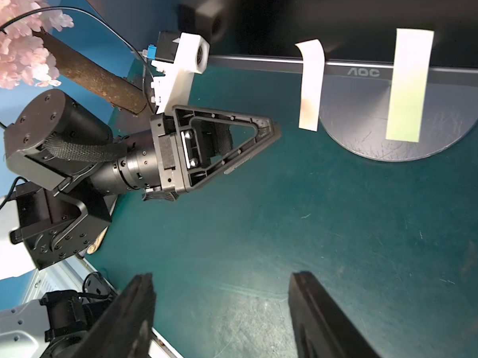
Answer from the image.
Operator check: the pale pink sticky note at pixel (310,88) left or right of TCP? Right.
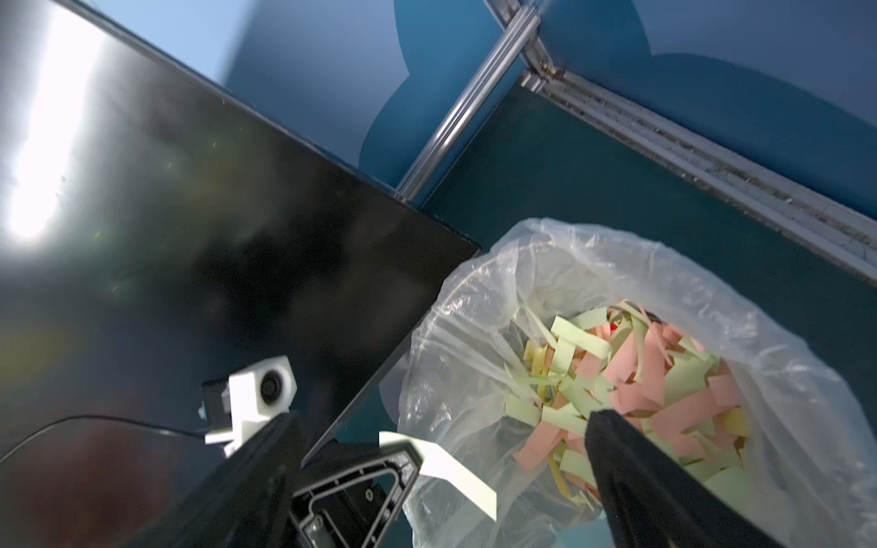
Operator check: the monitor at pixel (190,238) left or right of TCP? Left.
